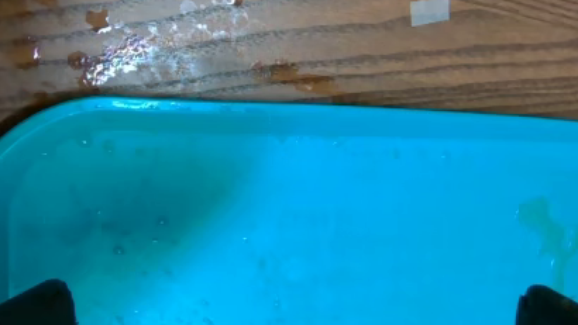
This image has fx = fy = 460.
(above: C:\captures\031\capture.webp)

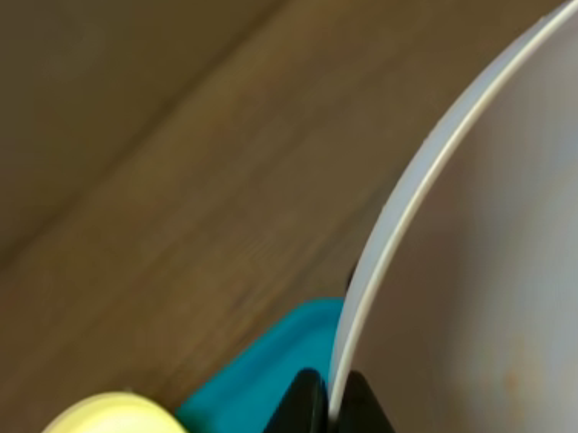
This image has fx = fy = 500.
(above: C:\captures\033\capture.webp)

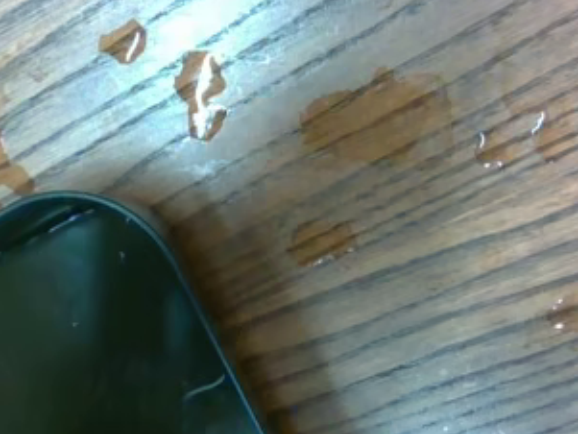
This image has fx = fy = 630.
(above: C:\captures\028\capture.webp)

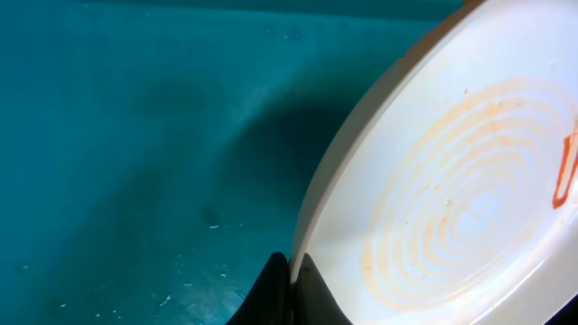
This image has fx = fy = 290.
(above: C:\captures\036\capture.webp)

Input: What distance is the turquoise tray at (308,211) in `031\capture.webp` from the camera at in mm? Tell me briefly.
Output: About 223 mm from the camera.
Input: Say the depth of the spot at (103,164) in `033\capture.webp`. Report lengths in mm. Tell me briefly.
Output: I'd say 562 mm.
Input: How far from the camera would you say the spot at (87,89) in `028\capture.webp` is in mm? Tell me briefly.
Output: It's 161 mm away.
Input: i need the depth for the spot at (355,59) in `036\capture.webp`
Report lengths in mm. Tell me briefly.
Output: Close to 205 mm.
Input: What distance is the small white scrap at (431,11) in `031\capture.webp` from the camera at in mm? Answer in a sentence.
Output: The small white scrap at (431,11) in `031\capture.webp` sits about 229 mm away.
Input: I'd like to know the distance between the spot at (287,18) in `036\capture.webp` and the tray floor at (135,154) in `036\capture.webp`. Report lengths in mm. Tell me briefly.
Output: Looks like 126 mm.
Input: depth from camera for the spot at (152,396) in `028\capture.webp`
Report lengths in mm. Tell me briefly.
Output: I'd estimate 172 mm.
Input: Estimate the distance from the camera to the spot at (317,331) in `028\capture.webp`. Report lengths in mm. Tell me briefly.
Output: I'd say 174 mm.
